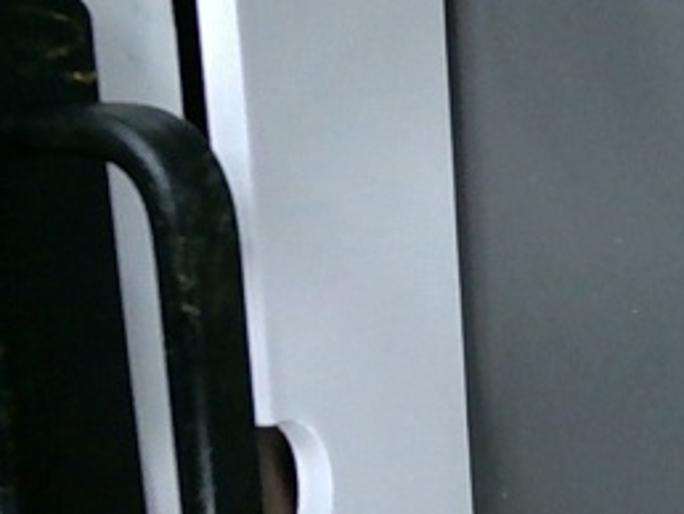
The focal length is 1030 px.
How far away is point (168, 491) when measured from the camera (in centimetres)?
19.5

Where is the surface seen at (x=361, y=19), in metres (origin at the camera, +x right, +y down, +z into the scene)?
(0.005, -0.056, 0.243)

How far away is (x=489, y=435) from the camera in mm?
314

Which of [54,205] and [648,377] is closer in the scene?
[54,205]

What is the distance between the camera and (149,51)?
0.633 feet

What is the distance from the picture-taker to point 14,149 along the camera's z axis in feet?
0.530

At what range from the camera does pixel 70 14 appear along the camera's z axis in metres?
0.172

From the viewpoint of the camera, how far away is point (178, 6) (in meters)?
0.199

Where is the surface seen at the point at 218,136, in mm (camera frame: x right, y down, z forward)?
(-23, -23, 203)

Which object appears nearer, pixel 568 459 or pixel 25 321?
pixel 25 321

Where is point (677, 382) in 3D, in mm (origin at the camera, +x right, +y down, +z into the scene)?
(96, 36, 283)

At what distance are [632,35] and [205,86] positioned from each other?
0.420ft

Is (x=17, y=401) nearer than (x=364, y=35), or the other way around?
(x=17, y=401)

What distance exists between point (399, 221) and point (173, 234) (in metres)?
0.118

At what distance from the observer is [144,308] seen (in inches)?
7.34

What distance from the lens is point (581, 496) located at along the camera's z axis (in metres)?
0.304

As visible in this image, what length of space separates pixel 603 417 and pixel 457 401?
43 mm

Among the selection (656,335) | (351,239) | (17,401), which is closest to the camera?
(17,401)

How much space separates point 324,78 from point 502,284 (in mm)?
103

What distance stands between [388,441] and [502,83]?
10.6 centimetres

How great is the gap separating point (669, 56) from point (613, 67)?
0.016 m

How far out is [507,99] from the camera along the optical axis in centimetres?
29.1

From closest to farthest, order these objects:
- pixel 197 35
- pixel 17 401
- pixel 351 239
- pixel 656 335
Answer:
1. pixel 17 401
2. pixel 197 35
3. pixel 351 239
4. pixel 656 335
